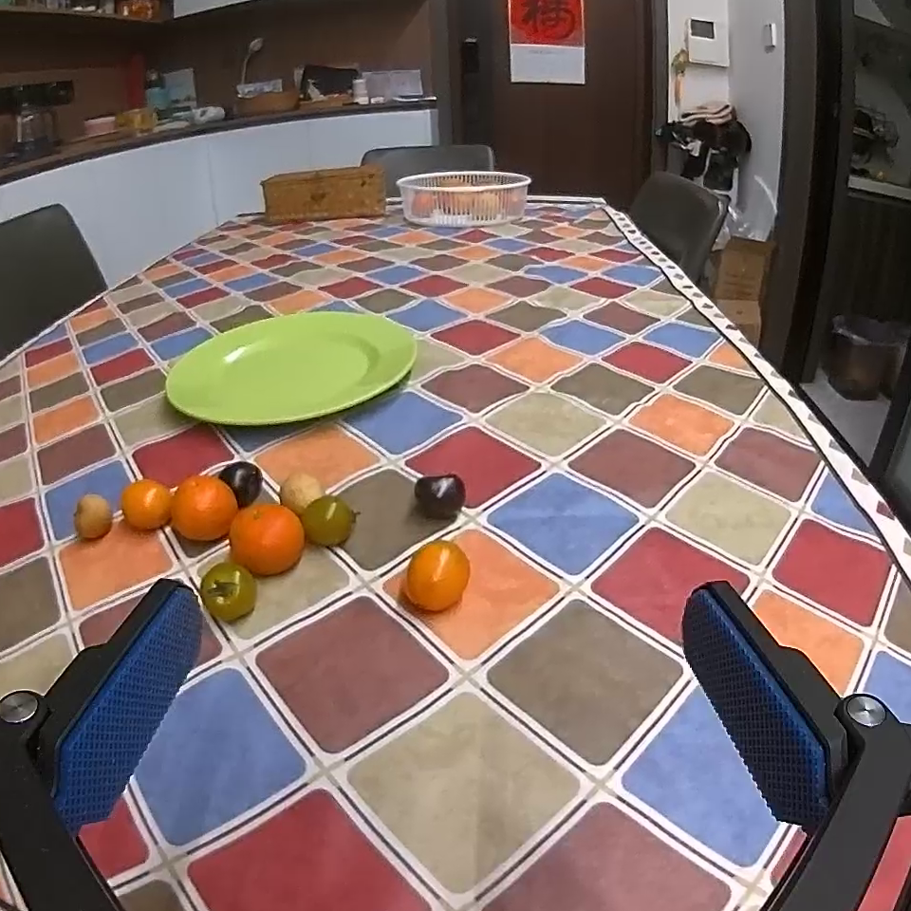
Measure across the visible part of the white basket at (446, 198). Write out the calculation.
Actual span ≈ 22.9 cm
Edge pixels: (402, 199), (526, 199)
Apparent span = 526 - 402 = 124 px
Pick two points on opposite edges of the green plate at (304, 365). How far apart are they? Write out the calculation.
Actual span ≈ 21.5 cm
Edge pixels: (166, 390), (415, 346)
Apparent span = √((415 - 166)² + (390 - 346)²) = 253 px
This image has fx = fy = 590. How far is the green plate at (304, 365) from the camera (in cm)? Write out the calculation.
Depth = focal length · actual span / apparent span = 590 · 21.5 / 253 = 50.1 cm
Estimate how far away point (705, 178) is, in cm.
198.7
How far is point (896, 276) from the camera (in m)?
1.757
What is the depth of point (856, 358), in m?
1.762
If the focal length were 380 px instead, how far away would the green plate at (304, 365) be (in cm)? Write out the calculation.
Depth = focal length · actual span / apparent span = 380 · 21.5 / 253 = 32.3 cm
